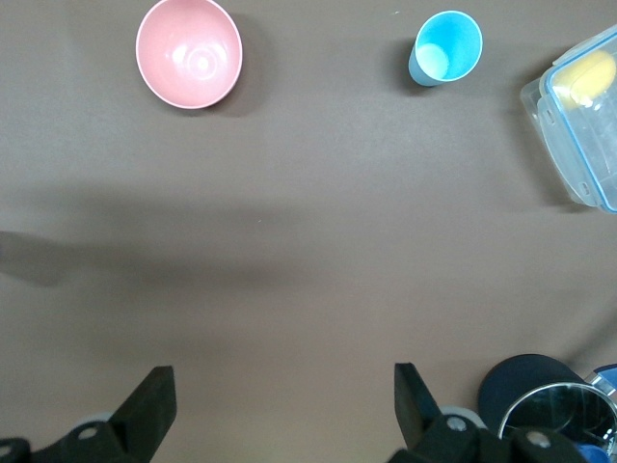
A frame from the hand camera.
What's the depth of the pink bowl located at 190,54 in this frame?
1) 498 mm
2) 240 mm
1)
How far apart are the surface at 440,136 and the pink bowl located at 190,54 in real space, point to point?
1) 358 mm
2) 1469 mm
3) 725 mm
1)
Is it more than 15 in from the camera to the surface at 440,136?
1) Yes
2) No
1)
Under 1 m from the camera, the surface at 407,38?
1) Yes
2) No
1)
